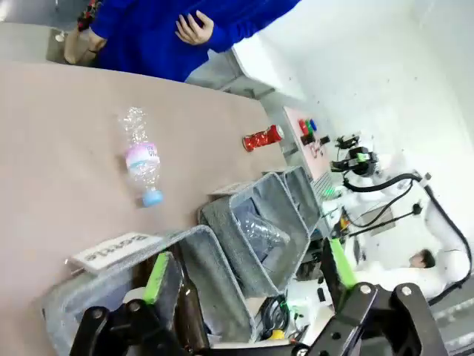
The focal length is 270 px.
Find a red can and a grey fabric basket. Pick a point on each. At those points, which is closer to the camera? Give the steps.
Red can: at (274, 135), depth ≈ 79.8 cm
Grey fabric basket: at (64, 304), depth ≈ 20.2 cm
Comparison: 20.2 < 79.8
Answer: grey fabric basket
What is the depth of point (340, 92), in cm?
305.0
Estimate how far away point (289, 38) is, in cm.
267.9
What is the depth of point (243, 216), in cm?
65.3
